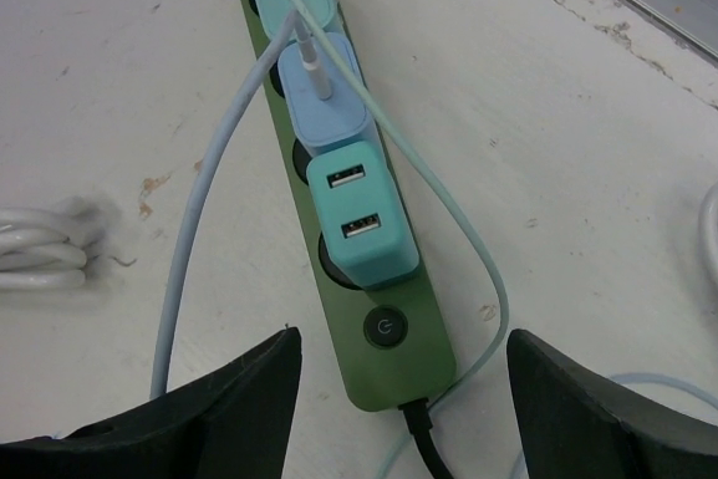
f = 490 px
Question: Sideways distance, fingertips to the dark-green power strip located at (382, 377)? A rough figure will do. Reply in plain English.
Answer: Relative to the jaws, the side-to-side position of the dark-green power strip located at (382, 377) is 9 mm to the left.

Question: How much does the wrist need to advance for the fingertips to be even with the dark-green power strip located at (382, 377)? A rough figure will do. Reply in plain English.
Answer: In the pointing direction, the distance still to close between the jaws and the dark-green power strip located at (382, 377) is 13 mm.

